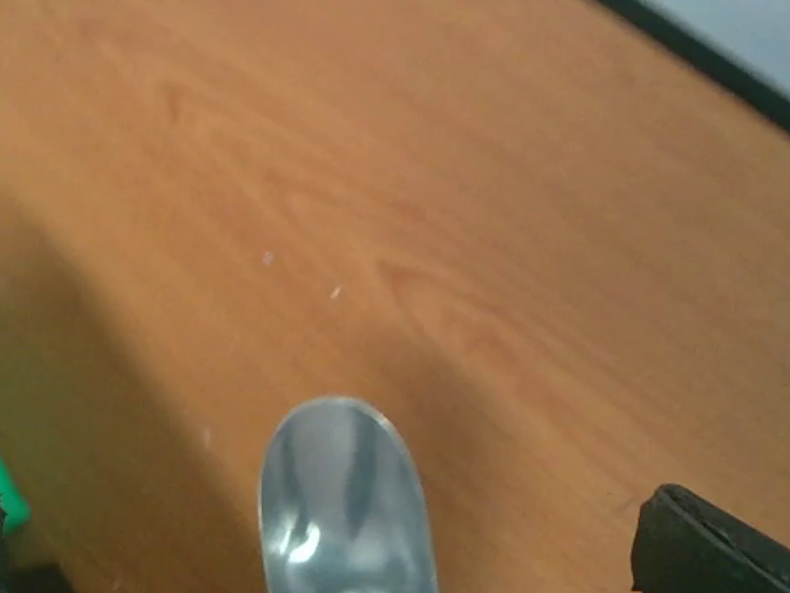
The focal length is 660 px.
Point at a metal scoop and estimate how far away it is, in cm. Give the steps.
Pixel: (343, 519)
Opposite edges: (264, 554), (430, 534)
Apparent size = √((430 − 264)² + (554 − 534)²) = 167 px
Real size ≈ 5.8 cm
Depth = focal length × real size / apparent size = 660 × 5.8 / 167 = 22.9 cm
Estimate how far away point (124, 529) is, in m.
0.272
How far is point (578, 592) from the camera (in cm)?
26.4
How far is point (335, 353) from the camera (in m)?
0.296
